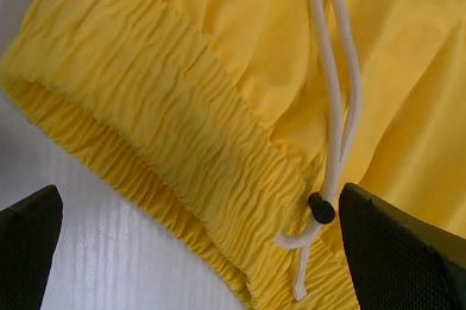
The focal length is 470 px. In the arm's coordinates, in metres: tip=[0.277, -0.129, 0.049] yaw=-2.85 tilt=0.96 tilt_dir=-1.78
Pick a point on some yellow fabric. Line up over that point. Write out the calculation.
Yellow fabric: at (164, 58)
Spot straight below the gripper: (173, 182)
Error right in the picture ~ -0.005 m
Error up in the picture ~ 0.041 m
Picture right, in the arm's axes = (cos(yaw), sin(yaw)) = (cos(-2.85), sin(-2.85)) = (-0.958, -0.287)
Picture up, in the arm's axes = (-sin(yaw), cos(yaw)) = (0.287, -0.958)
Move = error right * picture right + error up * picture up = -0.005 * (-0.958, -0.287) + 0.041 * (0.287, -0.958) = (0.017, -0.038) m
New position = tip + move = (0.277, -0.129) + (0.017, -0.038) = (0.294, -0.167) m
Distance to move = sqrt(0.017**2 + (-0.038)**2) = 0.042 m
Lined up before the move (within 0.02 m)? 0.042 >= 0.02, so no
